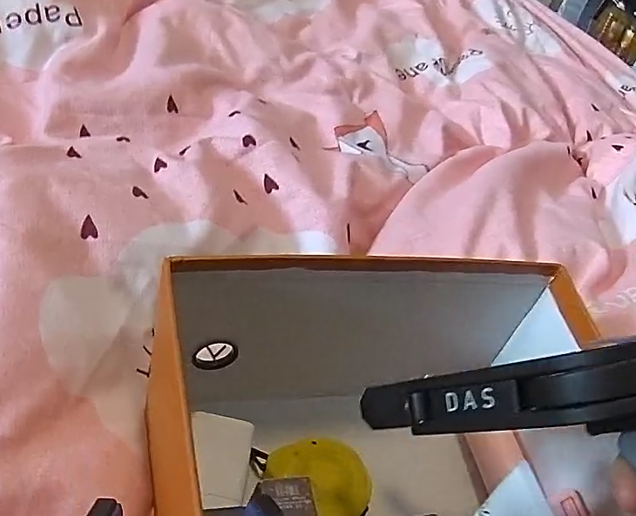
Q: Depth to the spot at pixel (10, 489), please.
A: 25.5 centimetres.
Q: nearer the camera? the spot at pixel (152, 192) or the spot at pixel (37, 14)
A: The spot at pixel (152, 192).
Q: Compared with the spot at pixel (106, 286), is the spot at pixel (242, 187) closer to the camera? Yes or no?
A: No.
Q: What is the direct line distance between the spot at pixel (152, 192) and the spot at pixel (242, 187)?
A: 7.3 centimetres.
Q: Please report the distance between the lens and the spot at pixel (164, 144).
A: 47.1 centimetres.
Q: Compute the norm of the vector from the spot at pixel (164, 144) to the spot at pixel (231, 151).
A: 5.1 centimetres.
